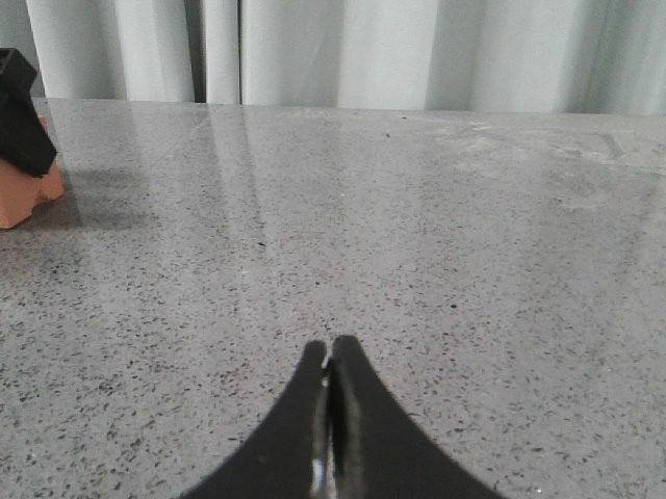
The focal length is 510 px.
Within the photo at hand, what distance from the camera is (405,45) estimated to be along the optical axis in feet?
1.97

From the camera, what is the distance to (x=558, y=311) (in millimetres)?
268

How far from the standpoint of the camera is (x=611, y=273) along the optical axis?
0.30 metres

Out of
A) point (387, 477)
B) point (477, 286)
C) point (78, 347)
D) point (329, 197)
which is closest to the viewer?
point (387, 477)

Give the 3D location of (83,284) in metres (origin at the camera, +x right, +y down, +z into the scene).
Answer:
(-0.135, 0.026, 0.285)

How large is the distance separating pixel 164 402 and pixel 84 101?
555 millimetres

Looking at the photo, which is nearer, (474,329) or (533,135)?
(474,329)

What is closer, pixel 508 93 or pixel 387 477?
pixel 387 477

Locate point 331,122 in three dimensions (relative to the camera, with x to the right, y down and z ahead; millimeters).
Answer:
(2, -132, 586)

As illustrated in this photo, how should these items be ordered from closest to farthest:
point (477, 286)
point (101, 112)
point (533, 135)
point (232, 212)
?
point (477, 286), point (232, 212), point (533, 135), point (101, 112)

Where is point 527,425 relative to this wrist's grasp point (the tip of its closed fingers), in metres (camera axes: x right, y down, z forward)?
(0.074, 0.041, 0.084)

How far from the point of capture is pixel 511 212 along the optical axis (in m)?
0.37

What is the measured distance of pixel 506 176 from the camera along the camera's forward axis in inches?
17.30

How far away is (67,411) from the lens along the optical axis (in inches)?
8.07

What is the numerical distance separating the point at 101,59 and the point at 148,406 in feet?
1.94

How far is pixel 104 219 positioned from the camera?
0.36 m

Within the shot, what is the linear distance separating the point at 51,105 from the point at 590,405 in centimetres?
65.4

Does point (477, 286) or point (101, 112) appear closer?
point (477, 286)

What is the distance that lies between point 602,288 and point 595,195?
141 mm

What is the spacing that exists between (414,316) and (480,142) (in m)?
0.31

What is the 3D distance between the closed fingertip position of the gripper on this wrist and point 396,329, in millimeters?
140

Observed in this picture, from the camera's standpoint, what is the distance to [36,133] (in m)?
0.34

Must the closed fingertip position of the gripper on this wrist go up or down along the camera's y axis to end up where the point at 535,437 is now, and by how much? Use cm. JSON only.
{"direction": "down", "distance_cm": 4.4}

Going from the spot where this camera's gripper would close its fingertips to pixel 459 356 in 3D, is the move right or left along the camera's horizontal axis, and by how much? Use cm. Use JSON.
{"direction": "right", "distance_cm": 5.7}

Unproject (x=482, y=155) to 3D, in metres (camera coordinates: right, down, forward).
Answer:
(0.144, -0.078, 0.485)

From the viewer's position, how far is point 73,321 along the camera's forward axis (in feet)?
0.84

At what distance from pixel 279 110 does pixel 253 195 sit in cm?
25.9
